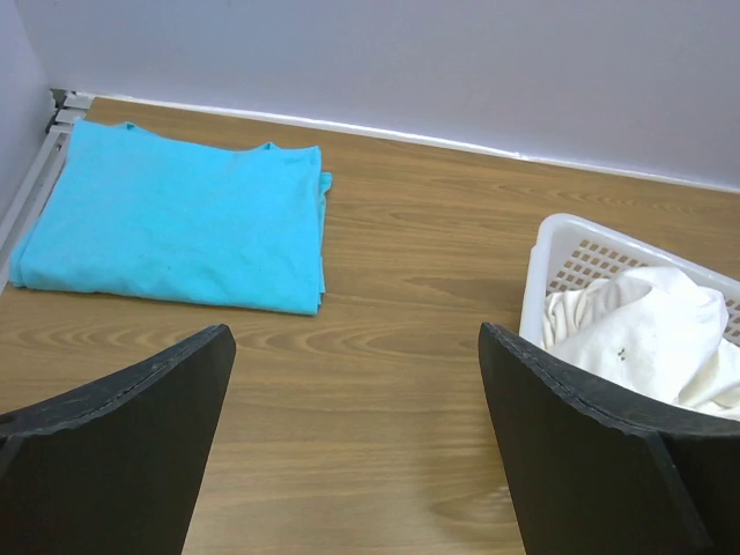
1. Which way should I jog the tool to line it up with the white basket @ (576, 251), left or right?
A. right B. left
A. right
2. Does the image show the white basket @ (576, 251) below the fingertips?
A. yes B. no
B. no
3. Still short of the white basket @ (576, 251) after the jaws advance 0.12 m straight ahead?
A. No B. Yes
B. Yes
